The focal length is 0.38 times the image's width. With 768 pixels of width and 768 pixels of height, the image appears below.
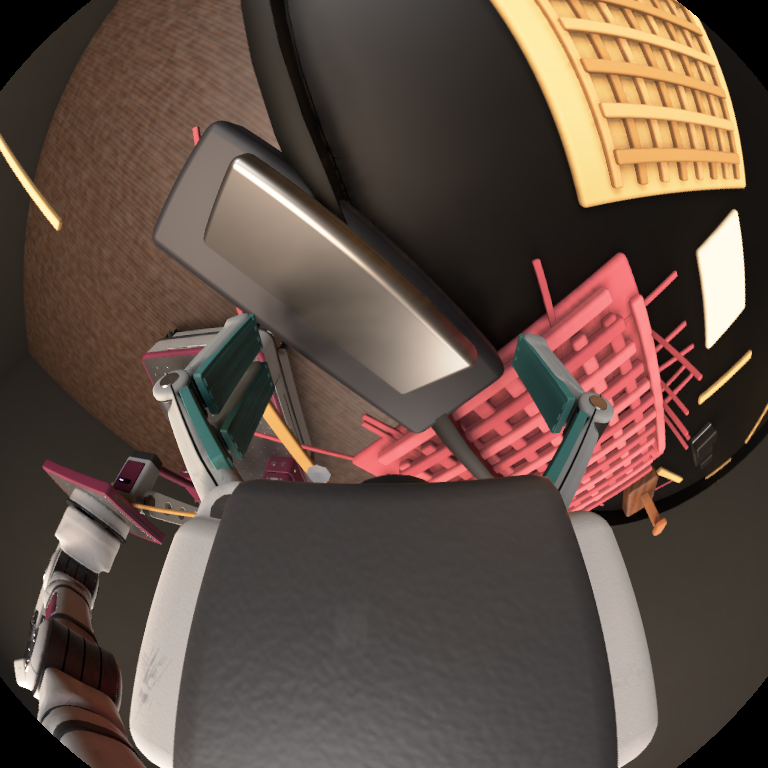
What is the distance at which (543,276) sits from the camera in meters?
0.15

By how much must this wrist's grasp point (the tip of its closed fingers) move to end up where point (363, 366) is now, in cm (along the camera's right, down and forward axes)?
(-1.4, 0.6, 3.2)

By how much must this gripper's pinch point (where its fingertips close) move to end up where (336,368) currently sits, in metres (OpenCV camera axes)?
(-0.030, 0.007, 0.032)

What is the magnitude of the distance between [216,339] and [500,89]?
191mm

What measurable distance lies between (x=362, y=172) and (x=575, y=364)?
182 millimetres

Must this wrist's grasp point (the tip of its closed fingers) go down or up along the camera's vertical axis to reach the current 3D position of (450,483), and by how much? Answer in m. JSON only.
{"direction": "down", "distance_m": 0.024}

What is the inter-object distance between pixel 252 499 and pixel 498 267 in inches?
6.98

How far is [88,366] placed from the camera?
1091 millimetres

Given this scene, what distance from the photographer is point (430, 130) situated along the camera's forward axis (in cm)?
11.0

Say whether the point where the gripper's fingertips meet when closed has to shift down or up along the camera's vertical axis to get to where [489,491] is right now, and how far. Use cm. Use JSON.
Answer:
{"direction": "down", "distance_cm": 2.5}

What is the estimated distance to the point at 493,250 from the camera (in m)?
0.15

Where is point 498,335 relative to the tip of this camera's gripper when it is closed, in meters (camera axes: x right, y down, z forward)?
(0.075, -0.017, 0.055)

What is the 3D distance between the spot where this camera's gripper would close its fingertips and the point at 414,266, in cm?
4.6

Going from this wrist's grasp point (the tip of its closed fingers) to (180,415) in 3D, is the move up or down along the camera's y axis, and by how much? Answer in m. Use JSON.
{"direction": "down", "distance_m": 0.024}

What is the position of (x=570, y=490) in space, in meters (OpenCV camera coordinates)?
(0.050, 0.029, 0.064)

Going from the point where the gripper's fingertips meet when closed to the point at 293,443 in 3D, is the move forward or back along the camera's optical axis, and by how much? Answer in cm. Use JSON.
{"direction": "forward", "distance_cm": 11.0}

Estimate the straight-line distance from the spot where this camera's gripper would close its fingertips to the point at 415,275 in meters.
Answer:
0.04

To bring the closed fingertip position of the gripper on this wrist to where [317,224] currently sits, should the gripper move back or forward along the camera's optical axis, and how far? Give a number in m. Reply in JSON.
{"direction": "back", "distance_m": 0.031}

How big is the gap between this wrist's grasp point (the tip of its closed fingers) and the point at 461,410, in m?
0.09

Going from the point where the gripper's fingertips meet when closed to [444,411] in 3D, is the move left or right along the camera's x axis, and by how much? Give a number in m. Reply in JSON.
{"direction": "right", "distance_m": 0.036}
